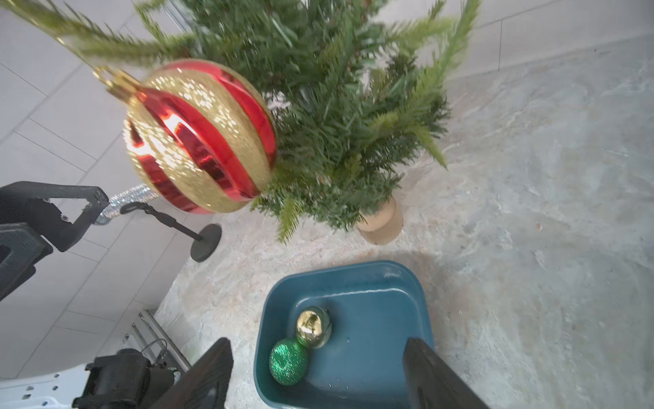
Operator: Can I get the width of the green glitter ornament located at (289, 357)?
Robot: 5.6 cm
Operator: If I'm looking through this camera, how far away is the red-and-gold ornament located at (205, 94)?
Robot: 10.3 cm
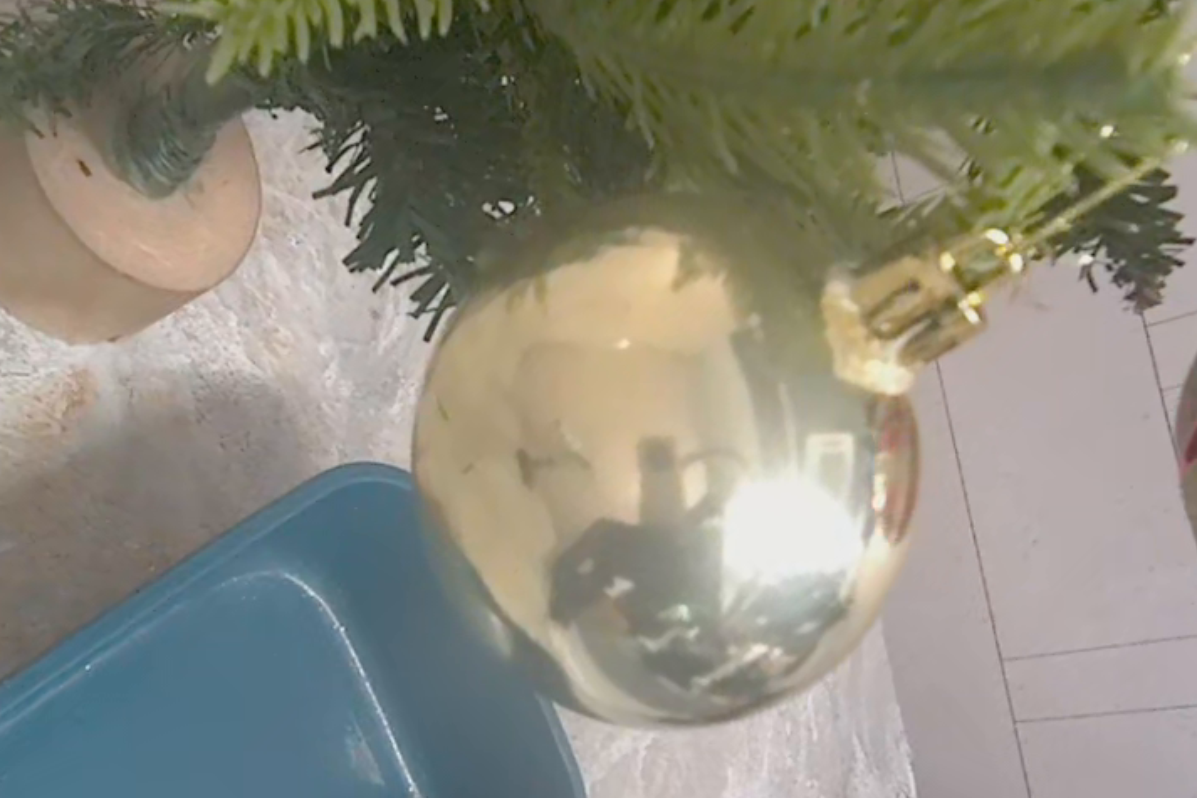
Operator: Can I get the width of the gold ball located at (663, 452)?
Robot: 4.8 cm
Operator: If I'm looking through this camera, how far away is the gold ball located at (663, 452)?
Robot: 11.2 cm
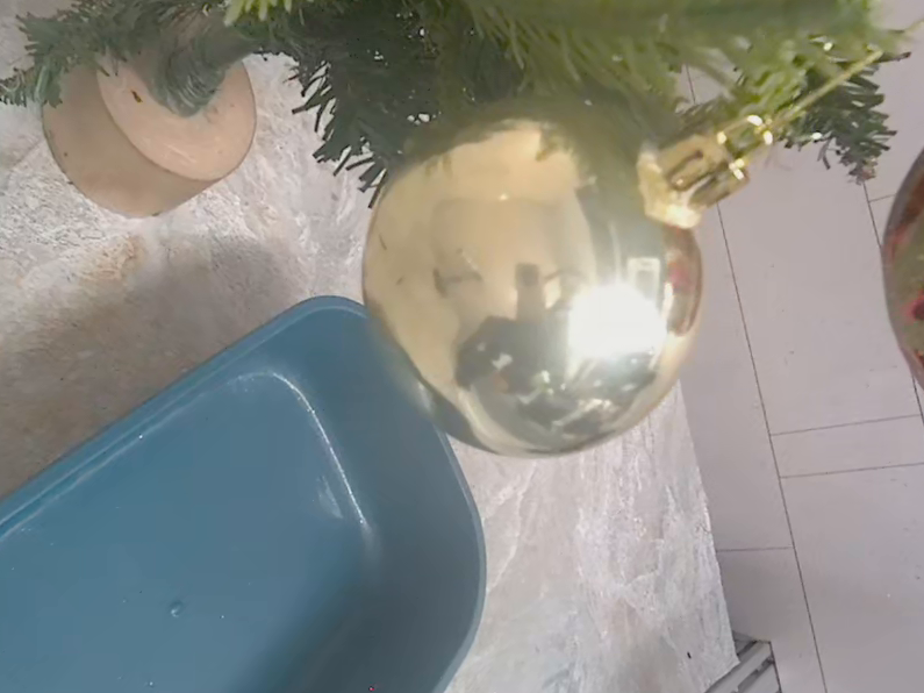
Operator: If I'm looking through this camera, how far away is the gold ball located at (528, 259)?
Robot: 11.6 cm
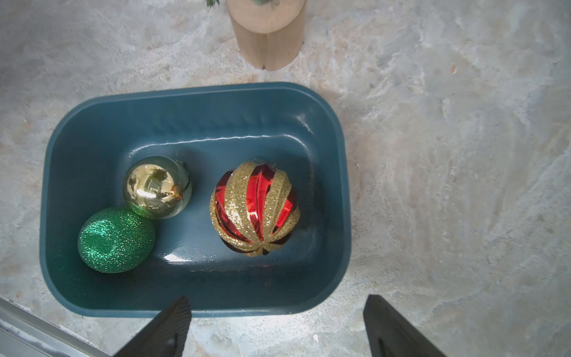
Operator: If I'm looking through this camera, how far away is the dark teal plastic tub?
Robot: 21.4 cm
